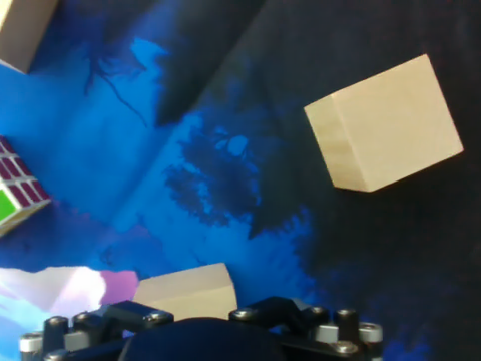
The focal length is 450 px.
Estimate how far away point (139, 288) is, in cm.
28.7
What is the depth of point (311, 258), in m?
0.311
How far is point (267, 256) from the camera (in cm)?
30.9
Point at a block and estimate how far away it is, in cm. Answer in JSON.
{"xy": [381, 121], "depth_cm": 25.1}
